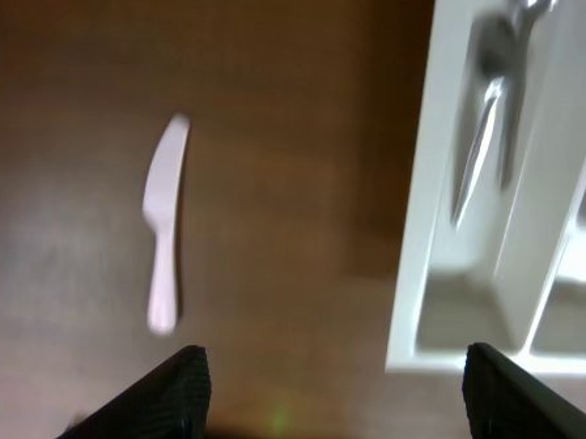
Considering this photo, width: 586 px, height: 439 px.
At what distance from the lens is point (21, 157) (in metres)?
0.296

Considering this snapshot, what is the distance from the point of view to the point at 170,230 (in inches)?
12.16

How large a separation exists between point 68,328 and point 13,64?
206 millimetres

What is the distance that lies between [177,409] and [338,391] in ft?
1.048

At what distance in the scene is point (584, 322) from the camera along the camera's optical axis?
285 millimetres

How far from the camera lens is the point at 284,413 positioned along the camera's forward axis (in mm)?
392

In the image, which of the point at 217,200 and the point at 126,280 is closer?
the point at 217,200

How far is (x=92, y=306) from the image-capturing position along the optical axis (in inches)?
13.86

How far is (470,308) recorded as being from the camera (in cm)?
29.7

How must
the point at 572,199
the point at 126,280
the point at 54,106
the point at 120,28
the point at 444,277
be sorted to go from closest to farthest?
the point at 572,199
the point at 120,28
the point at 54,106
the point at 444,277
the point at 126,280

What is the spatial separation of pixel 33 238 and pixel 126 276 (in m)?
0.069

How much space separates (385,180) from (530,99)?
10.0 centimetres

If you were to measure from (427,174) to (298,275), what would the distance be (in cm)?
13.4

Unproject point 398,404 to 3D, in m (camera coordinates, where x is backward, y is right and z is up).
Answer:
(-0.373, 0.095, -0.166)

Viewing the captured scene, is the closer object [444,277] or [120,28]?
[120,28]

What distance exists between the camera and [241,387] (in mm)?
381

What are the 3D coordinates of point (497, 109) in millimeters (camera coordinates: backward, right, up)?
(-242, 123, 67)

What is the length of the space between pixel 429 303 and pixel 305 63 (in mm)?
186

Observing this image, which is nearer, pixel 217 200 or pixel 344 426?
pixel 217 200

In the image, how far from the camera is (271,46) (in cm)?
24.4

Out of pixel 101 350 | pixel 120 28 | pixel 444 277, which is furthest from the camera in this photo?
pixel 101 350

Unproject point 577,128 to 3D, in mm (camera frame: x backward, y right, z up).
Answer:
(-209, 151, 48)

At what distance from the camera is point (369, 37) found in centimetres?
23.5
